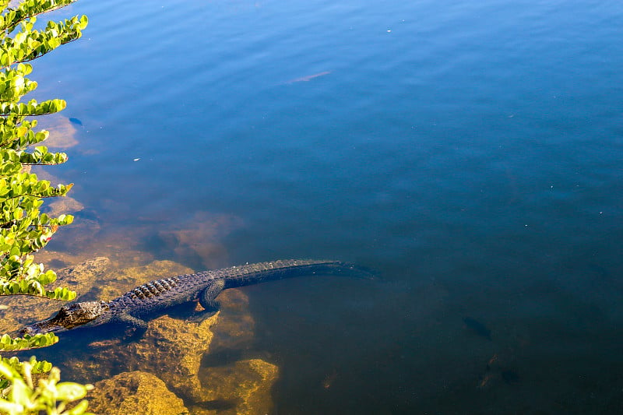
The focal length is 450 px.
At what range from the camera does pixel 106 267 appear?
8336mm

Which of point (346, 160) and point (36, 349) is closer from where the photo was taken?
point (36, 349)

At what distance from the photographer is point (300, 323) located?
6.72 metres

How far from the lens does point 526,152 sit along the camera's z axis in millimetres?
8953

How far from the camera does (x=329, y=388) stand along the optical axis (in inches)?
221

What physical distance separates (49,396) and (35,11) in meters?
3.44

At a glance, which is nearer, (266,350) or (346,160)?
(266,350)

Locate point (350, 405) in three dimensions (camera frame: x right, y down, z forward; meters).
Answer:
(0.47, 2.35, 5.38)

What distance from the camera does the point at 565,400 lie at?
16.5ft

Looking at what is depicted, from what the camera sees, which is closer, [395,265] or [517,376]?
[517,376]

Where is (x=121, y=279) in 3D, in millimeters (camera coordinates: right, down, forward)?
(-3423, 1293, 8164)

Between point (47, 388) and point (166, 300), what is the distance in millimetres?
6431

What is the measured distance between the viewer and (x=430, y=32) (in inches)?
579

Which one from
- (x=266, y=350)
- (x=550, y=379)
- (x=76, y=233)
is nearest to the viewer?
(x=550, y=379)

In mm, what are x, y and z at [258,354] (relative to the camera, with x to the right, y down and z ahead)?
(-733, 2052, 6305)

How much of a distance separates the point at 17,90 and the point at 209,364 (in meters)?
4.39

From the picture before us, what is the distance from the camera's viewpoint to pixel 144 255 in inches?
337

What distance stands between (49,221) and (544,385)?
17.7 feet

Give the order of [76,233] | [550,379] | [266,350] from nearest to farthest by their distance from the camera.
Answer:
[550,379], [266,350], [76,233]

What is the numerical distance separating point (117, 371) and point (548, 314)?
19.6 feet

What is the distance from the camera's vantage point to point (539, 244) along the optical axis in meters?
7.09

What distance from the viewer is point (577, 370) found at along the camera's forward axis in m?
5.34

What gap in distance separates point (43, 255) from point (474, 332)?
25.7ft
